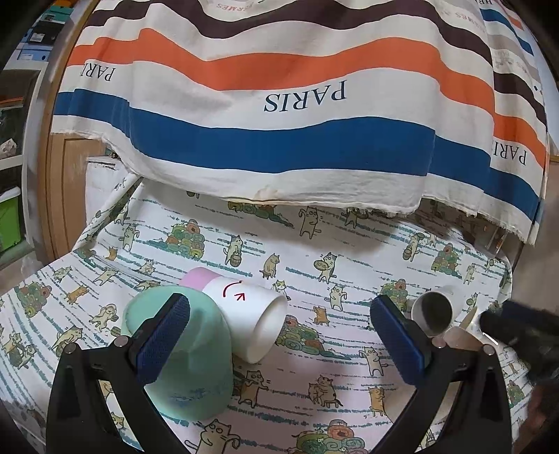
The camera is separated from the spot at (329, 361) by 217 millimeters.
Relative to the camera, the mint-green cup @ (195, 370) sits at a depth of 102 millimeters.
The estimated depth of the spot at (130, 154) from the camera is 285 millimeters.
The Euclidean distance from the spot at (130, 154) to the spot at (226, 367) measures 351 millimeters.
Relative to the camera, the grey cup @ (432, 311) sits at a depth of 318 millimeters.
